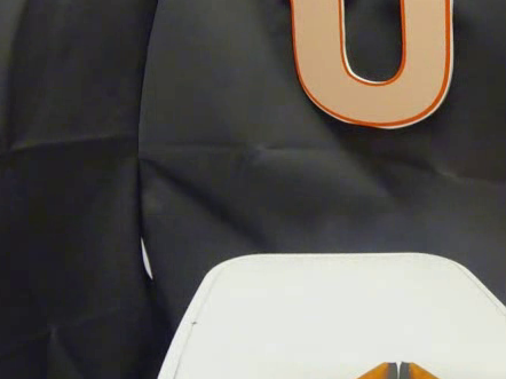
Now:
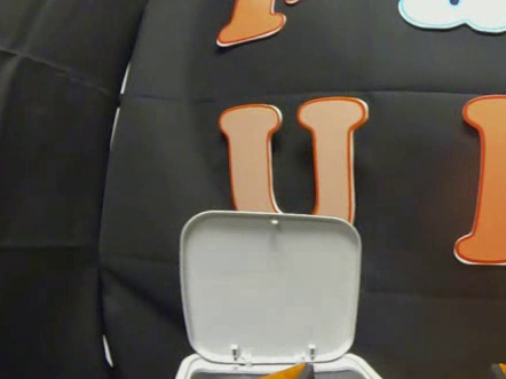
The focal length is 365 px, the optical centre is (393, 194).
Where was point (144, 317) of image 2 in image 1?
[189, 214]
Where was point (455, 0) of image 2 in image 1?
out of view
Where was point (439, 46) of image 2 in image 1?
out of view
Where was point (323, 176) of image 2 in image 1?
[413, 28]
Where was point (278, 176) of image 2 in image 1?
[353, 33]
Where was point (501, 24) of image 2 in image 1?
out of view
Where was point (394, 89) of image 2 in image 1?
out of view
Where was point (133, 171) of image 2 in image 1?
[179, 50]
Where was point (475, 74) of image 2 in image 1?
out of view
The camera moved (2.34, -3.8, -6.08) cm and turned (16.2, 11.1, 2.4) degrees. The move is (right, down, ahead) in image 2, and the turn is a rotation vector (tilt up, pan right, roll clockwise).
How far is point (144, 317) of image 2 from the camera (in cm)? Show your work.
Match in image 1: (189, 214)
Lens distortion: too large to triangulate
Depth by eye ~ 32.0 cm
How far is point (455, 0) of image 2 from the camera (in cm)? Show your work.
Match in image 1: out of view, so can't triangulate
Depth by eye ~ 29.9 cm
